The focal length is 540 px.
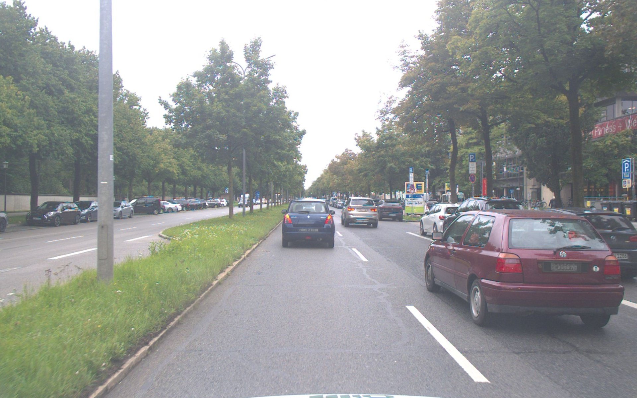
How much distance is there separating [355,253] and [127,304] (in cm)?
1004

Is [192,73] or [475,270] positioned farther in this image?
[192,73]

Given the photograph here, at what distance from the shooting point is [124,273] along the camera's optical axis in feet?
23.1

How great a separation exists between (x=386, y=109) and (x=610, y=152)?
3083cm

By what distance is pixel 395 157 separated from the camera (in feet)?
161

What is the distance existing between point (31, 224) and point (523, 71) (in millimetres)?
29778

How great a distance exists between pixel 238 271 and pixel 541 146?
154 ft

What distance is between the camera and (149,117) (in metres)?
57.0

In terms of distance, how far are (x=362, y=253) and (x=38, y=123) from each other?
21.3 metres

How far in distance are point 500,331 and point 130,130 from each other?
1833 inches

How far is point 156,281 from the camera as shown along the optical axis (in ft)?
21.3

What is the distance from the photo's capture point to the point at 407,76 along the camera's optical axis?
24.1 m

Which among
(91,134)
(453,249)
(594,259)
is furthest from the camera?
(91,134)

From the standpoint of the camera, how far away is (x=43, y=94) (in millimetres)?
37573

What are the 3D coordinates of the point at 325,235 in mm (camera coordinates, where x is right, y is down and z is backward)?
(47, 1138, -15968)

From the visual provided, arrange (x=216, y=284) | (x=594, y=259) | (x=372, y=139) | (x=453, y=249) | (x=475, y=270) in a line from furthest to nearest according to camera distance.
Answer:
(x=372, y=139), (x=594, y=259), (x=216, y=284), (x=453, y=249), (x=475, y=270)

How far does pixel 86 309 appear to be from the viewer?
16.6 ft

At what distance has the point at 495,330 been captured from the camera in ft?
19.5

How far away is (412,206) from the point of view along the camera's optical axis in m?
44.4

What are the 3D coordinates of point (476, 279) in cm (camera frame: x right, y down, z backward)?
(190, 99, -668)

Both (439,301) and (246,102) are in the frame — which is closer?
(439,301)

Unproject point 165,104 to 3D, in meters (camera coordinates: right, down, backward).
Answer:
(-8.09, -4.46, -27.44)

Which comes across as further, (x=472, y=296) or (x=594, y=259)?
(x=594, y=259)
